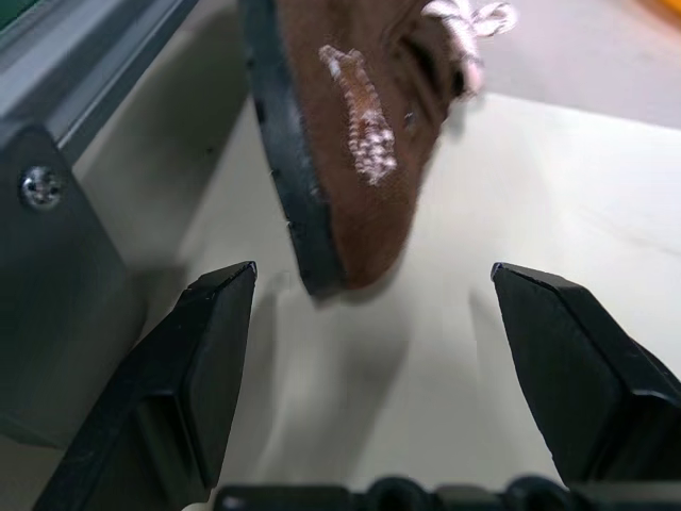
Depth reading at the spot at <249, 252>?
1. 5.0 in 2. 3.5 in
1
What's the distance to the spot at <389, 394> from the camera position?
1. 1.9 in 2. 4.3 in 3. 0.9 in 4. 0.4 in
2
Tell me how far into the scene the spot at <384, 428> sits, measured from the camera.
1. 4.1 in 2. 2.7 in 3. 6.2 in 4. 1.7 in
1
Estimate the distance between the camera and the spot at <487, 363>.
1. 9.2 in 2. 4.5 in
2
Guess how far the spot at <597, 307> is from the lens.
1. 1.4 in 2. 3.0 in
2
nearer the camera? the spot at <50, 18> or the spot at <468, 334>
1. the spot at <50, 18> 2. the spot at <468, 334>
1
